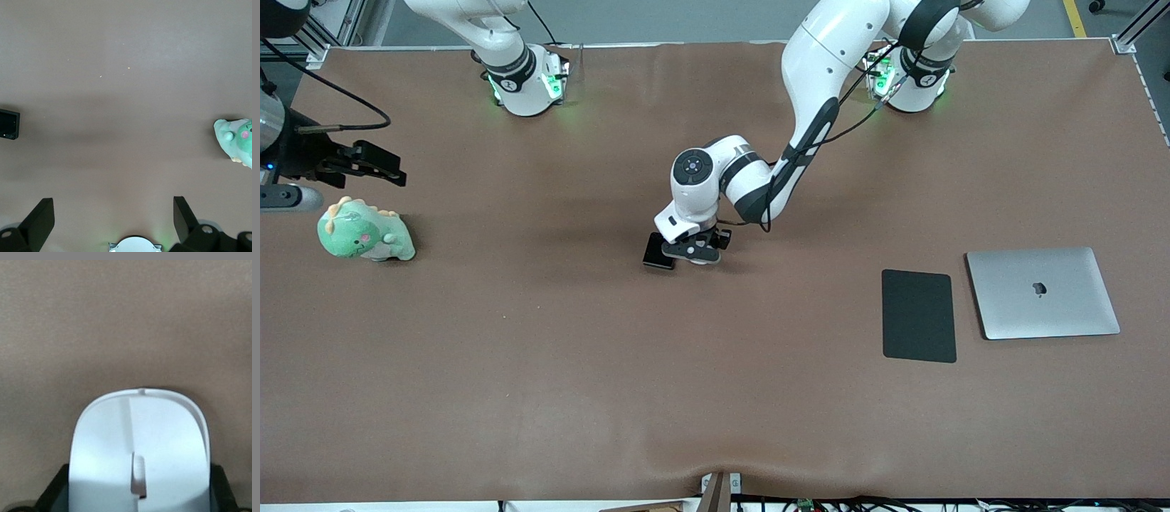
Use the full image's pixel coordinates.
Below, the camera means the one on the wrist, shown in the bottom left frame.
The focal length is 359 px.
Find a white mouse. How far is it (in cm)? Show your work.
Location: (137, 485)
Endpoints: (69, 482), (209, 482)
Apparent size = 209 - 69 = 140 px
True size ≈ 5.3 cm
Distance from the camera = focal length * true size / apparent size = 359 * 5.3 / 140 = 13.6 cm
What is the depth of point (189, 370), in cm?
14.6
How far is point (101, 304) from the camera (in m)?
0.144
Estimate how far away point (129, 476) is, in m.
0.135
